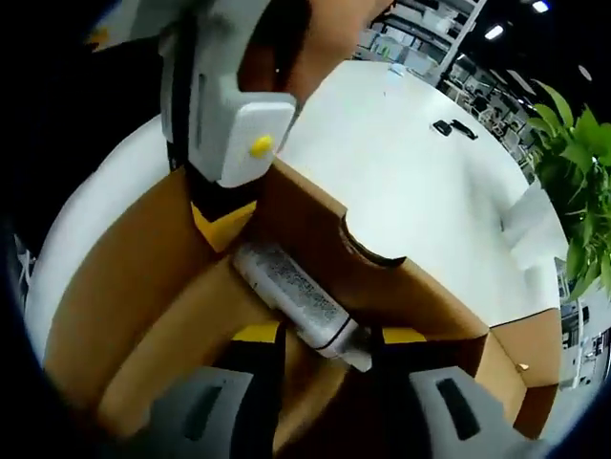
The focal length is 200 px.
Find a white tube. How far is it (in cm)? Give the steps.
Location: (296, 306)
Edge pixels: (291, 322), (323, 288)
Apparent size = √((323 − 291)² + (322 − 288)²) = 47 px
Actual size ≈ 2.8 cm
Depth = focal length × actual size ÷ apparent size = 200 × 2.8 ÷ 47 = 11.9 cm
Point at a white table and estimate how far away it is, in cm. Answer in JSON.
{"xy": [401, 153], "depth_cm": 27.4}
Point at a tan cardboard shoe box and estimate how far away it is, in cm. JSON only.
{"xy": [315, 229], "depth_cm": 9.1}
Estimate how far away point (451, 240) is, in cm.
21.4
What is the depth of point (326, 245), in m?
0.094
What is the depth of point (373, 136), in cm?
27.6
